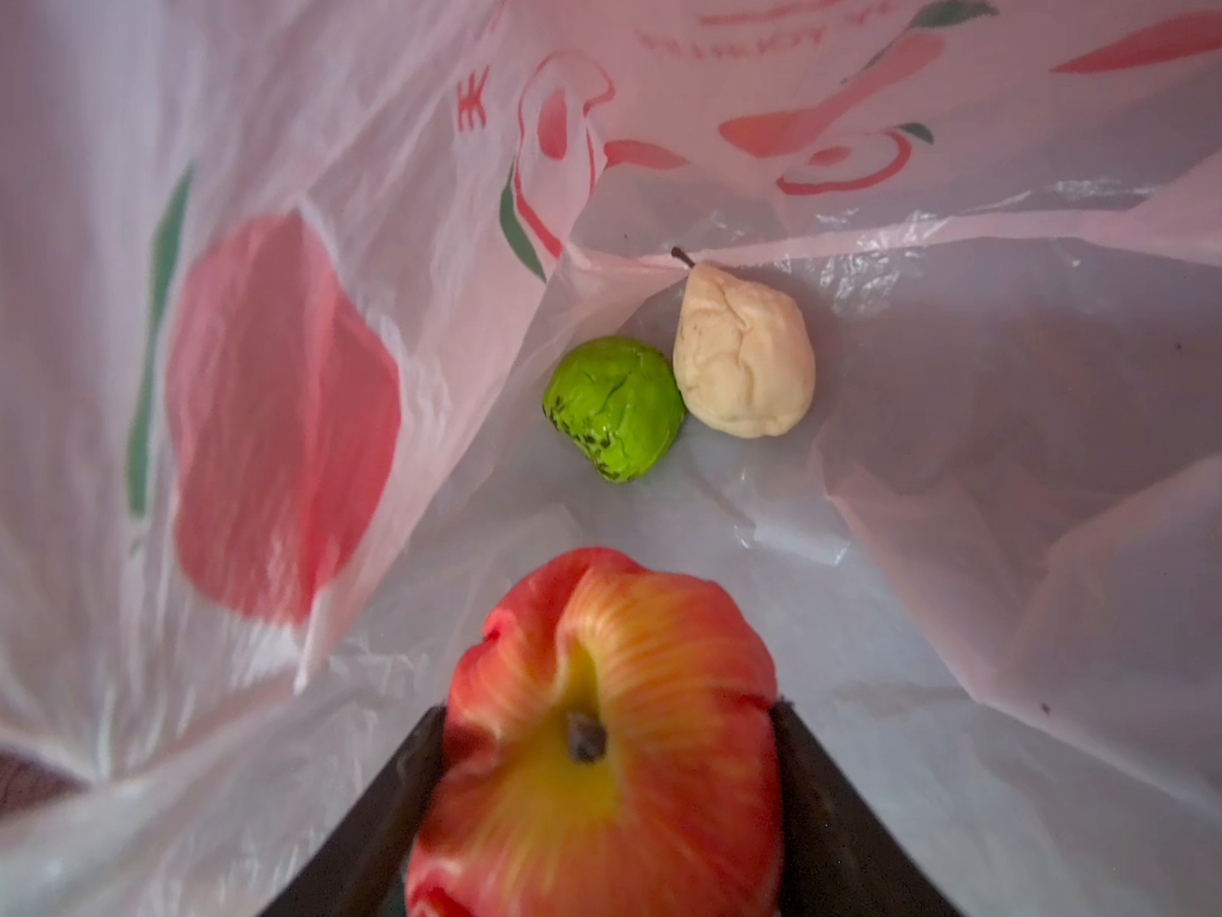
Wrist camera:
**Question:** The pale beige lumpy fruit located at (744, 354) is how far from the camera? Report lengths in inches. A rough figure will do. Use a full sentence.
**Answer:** The pale beige lumpy fruit located at (744, 354) lies at roughly 9 in from the camera.

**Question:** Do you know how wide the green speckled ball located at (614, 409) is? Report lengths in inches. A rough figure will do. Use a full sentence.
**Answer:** The green speckled ball located at (614, 409) is roughly 3 in across.

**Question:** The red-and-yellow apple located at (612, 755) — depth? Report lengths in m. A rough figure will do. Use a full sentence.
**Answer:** Looking through the camera, the red-and-yellow apple located at (612, 755) is about 0.07 m away.

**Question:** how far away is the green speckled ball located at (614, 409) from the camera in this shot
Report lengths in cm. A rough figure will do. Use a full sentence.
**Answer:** The green speckled ball located at (614, 409) is at a depth of 26 cm.

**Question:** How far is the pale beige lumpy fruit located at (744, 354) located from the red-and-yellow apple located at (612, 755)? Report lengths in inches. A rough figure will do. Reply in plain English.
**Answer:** Straight-line distance, the pale beige lumpy fruit located at (744, 354) to the red-and-yellow apple located at (612, 755): 8 in.

